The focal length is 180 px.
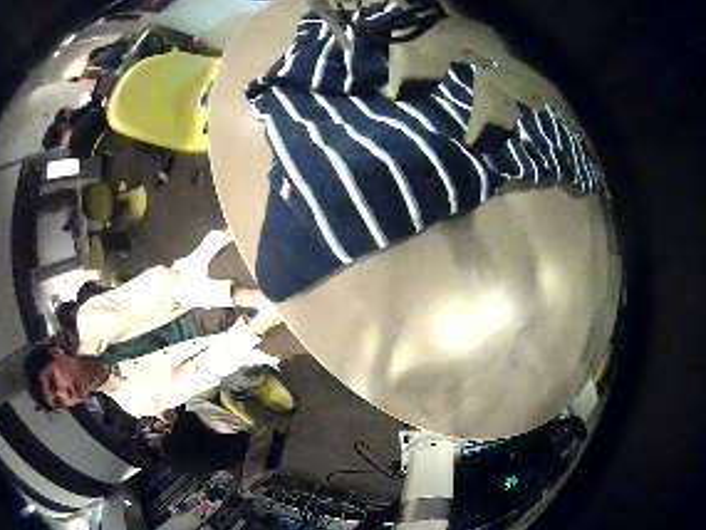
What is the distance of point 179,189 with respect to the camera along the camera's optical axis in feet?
3.713

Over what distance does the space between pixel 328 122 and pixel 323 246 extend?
97mm

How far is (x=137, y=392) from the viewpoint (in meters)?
0.207

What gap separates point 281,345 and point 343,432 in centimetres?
139.1

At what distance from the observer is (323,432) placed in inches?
48.99

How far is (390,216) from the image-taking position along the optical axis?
12.5cm

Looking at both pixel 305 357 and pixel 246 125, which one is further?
pixel 305 357

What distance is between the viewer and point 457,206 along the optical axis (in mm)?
124

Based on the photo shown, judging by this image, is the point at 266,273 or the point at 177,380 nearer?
the point at 266,273

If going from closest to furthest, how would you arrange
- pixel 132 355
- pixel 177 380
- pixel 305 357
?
pixel 132 355 < pixel 177 380 < pixel 305 357

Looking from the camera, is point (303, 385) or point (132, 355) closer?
point (132, 355)

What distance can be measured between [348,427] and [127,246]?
3.861 meters

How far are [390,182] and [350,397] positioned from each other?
4.723 feet

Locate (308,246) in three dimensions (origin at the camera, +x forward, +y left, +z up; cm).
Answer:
(13.4, 3.2, 1.4)

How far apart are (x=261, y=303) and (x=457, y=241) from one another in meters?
0.470

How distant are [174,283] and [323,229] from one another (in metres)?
0.540

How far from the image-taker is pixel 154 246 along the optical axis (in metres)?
1.337

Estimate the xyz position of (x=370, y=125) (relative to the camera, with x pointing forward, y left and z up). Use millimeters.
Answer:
(125, -19, 104)

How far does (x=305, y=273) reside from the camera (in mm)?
146

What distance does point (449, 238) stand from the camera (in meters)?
0.160

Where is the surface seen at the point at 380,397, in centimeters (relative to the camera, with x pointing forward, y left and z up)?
(19.7, -4.3, -15.7)

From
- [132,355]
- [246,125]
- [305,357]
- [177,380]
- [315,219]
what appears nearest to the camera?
[315,219]

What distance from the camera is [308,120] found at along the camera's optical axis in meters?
0.122
